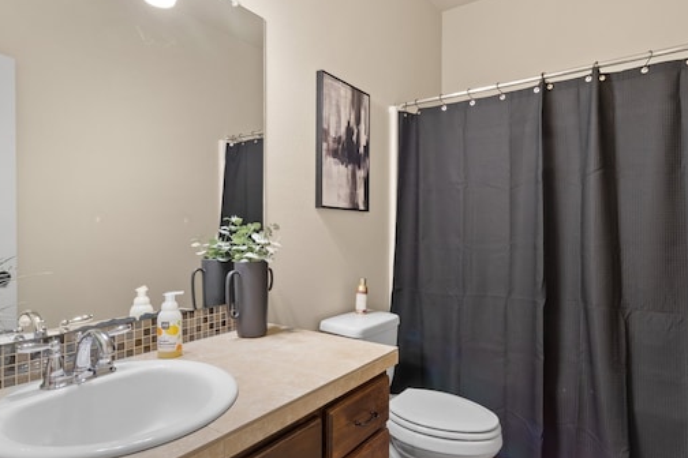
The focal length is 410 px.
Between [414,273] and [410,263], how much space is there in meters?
0.05

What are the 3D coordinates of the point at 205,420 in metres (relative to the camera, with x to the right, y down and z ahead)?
(-0.24, 0.33, 0.70)

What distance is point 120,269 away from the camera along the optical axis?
1.08 metres

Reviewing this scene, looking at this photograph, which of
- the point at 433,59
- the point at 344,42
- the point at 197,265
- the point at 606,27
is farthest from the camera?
the point at 433,59

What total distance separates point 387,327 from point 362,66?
4.14 ft

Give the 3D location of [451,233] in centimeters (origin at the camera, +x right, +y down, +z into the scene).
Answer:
(54, 2, 208)

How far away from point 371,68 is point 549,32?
1182 millimetres

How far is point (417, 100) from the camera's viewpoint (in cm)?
235

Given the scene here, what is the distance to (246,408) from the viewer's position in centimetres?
77

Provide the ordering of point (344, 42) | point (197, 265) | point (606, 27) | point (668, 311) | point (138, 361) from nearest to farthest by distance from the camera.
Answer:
point (138, 361) → point (197, 265) → point (668, 311) → point (344, 42) → point (606, 27)

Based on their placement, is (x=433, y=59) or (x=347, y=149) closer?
(x=347, y=149)

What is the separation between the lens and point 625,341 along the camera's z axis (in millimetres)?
1687

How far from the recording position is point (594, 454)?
5.67 ft

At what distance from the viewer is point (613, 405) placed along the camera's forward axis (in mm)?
1676

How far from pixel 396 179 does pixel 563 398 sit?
1284mm

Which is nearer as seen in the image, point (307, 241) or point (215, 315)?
point (215, 315)

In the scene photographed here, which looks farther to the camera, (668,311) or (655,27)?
(655,27)

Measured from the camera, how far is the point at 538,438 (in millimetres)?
1800

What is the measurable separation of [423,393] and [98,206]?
145 cm

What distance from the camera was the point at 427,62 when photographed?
2631 millimetres

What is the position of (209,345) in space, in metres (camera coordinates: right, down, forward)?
(-0.40, 0.34, 1.20)

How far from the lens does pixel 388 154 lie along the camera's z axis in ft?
7.35

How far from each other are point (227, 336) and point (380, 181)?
1203 mm
